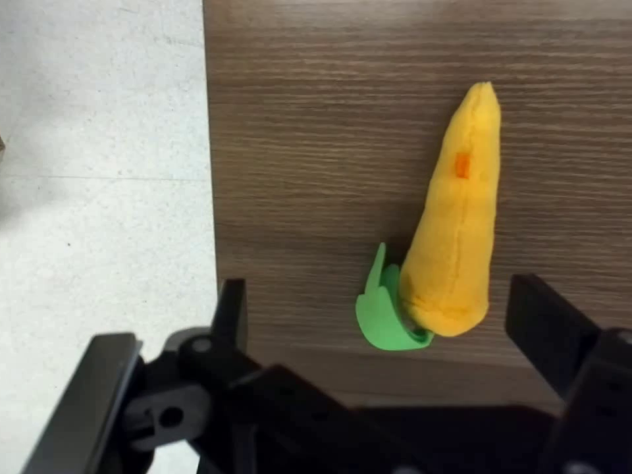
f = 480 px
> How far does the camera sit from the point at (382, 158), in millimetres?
245 mm
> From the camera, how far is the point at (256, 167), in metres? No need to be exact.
0.26 m
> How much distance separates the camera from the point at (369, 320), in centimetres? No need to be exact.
23 cm
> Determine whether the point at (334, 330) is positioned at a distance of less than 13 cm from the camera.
no
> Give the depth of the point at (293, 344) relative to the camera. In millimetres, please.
287 mm
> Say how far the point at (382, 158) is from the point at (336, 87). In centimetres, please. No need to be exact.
4 cm
